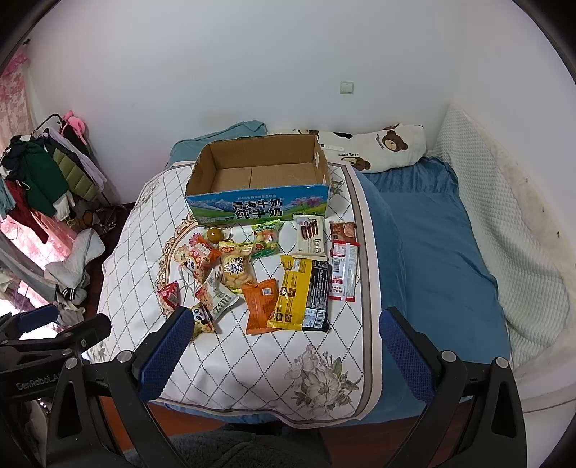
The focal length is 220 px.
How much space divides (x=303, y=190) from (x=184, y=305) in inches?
15.45

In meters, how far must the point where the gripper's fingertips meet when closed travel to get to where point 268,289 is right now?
0.369

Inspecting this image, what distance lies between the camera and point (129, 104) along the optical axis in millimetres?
1066

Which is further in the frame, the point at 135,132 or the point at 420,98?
the point at 135,132

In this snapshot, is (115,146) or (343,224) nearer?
(343,224)

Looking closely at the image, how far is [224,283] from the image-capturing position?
51.0cm

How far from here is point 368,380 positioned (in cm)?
38.6

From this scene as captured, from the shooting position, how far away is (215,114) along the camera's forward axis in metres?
1.257

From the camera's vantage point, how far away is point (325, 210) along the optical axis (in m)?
0.561

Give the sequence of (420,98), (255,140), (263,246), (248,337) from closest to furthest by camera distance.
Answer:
(248,337) < (263,246) < (255,140) < (420,98)

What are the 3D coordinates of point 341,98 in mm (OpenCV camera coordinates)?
(335, -902, 1130)

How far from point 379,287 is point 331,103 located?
1198 mm

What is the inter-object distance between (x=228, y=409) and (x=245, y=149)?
726 millimetres

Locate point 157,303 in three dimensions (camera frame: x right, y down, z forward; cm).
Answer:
(-32.9, 14.9, 48.4)

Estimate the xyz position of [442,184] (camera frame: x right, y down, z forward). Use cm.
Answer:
(91.9, -35.5, 104.7)

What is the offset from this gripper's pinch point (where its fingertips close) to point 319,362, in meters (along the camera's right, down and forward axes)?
(0.064, 0.206, 0.278)

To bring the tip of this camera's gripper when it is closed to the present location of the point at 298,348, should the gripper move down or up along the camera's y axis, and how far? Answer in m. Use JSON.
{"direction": "down", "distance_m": 0.179}

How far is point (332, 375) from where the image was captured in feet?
1.294

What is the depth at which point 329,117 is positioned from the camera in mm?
1250

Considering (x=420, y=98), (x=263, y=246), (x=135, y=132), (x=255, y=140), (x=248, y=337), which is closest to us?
(x=248, y=337)

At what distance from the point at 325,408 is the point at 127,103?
6.482ft

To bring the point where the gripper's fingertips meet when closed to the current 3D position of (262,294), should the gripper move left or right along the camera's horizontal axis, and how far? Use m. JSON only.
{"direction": "left", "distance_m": 0.056}

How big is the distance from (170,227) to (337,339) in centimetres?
54.7

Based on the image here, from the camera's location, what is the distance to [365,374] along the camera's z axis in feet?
1.284

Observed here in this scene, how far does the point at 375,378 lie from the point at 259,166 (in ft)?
2.251

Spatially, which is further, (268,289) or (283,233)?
(283,233)

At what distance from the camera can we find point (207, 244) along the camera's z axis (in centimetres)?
54.9
